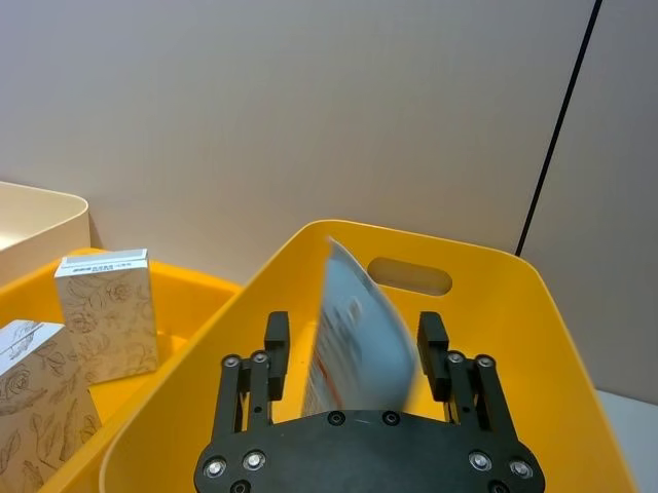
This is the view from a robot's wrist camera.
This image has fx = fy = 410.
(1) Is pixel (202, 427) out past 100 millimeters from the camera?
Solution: yes
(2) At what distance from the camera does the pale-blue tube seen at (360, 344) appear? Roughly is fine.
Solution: 15 centimeters
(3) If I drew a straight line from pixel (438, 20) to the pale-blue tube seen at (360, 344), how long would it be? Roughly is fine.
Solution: 26 centimeters
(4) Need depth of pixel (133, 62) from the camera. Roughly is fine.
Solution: 38 centimeters
